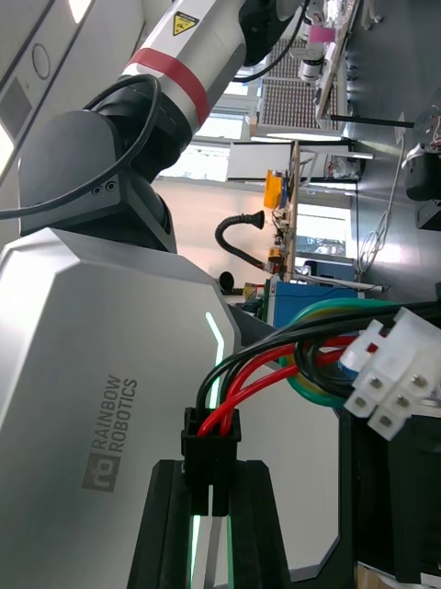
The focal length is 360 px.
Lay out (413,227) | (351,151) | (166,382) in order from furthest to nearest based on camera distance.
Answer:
(351,151) > (413,227) > (166,382)

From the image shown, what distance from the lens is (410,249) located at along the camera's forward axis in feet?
7.334

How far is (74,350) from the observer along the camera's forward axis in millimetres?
196

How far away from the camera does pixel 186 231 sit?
3821 mm

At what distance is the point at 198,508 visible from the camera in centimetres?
9.0

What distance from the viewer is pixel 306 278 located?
107.76 inches

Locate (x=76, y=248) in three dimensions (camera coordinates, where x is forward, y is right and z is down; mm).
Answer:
(230, -88, -30)

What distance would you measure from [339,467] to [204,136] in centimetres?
445.0

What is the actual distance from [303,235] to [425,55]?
1.875 meters

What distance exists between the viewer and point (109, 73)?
3.679 m

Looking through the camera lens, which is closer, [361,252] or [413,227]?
[413,227]

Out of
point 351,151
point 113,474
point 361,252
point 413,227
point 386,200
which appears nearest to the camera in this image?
point 113,474

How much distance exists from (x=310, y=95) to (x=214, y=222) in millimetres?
1629

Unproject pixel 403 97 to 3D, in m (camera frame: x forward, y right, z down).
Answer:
(2.395, 1.263, -1.331)

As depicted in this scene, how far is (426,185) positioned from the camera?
156.5cm

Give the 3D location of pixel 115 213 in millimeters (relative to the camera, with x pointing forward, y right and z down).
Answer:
(277, -77, -63)

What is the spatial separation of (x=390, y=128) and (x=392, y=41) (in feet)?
2.170

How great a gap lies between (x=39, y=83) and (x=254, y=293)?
2.353 metres

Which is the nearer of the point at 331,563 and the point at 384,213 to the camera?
the point at 331,563

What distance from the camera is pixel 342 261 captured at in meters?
3.254

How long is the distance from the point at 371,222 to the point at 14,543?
3.153 metres

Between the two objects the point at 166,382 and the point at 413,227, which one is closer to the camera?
the point at 166,382

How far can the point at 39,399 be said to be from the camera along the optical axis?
0.182m
